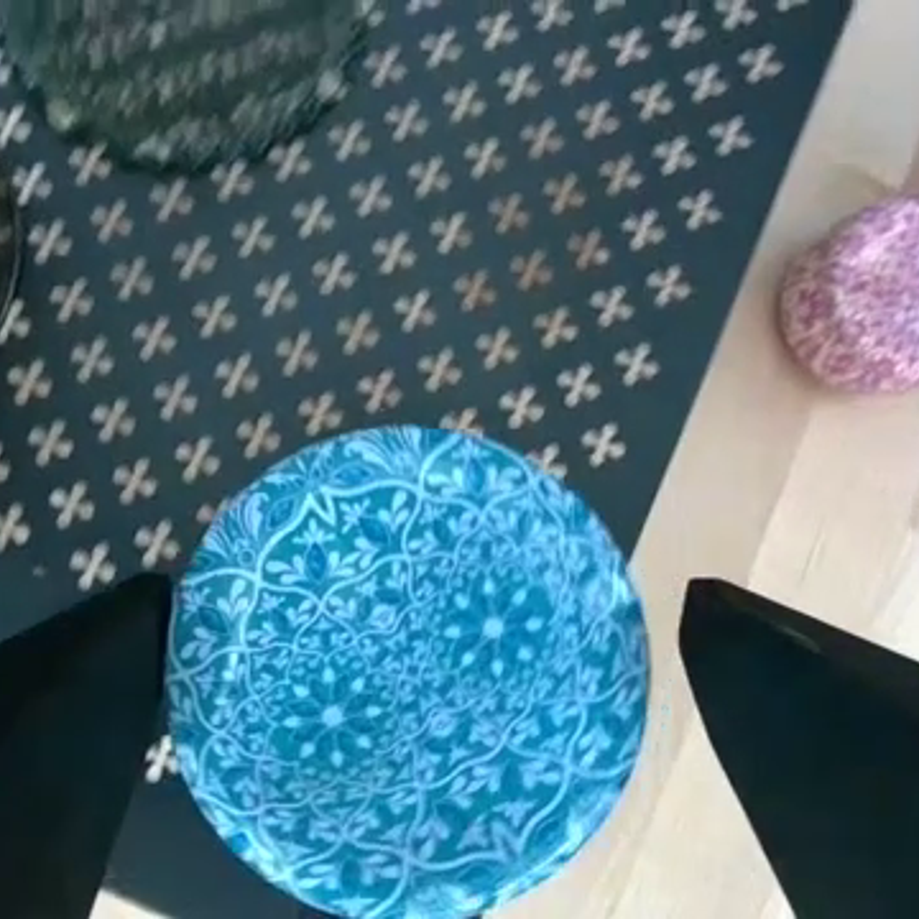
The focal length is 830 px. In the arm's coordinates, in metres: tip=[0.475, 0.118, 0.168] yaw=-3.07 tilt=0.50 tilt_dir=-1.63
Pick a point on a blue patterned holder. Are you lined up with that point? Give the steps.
Blue patterned holder: at (404, 670)
Spot straight below the gripper: (423, 611)
Offset right in the image ≈ -0.003 m
Offset up in the image ≈ -0.007 m
Image right, in the arm's axes = (cos(yaw), sin(yaw)) = (cos(-3.07), sin(-3.07)) = (-0.997, -0.072)
Image up, in the arm's axes = (-sin(yaw), cos(yaw)) = (0.072, -0.997)
Move = offset right * image right + offset up * image up = -0.003 * (-0.997, -0.072) + (-0.007) * (0.072, -0.997) = (0.002, 0.007) m
Goal = tip + move = (0.475, 0.118) + (0.002, 0.007) = (0.477, 0.125) m
Length of the move = sqrt(0.002^2 + 0.007^2) = 0.007 m
Lined up (within 0.02 m)? 0.007 < 0.02, so yes
